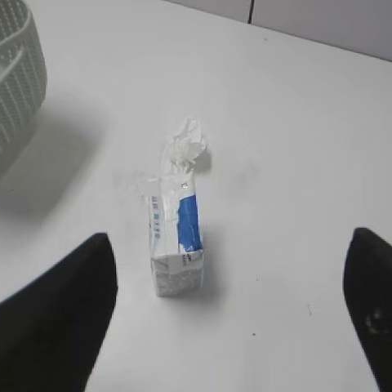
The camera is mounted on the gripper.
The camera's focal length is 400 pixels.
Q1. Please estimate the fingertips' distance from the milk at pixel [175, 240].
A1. Looks like 15.1 centimetres.

